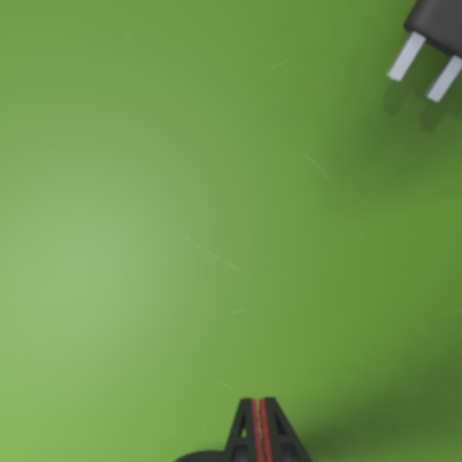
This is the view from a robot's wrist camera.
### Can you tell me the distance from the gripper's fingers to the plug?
177 mm

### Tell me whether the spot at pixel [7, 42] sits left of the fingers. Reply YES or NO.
YES

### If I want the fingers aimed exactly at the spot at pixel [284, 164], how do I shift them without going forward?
right 21 mm, then up 69 mm

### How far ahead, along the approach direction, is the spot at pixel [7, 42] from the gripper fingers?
102 mm

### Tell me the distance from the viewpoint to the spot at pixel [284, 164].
192 mm

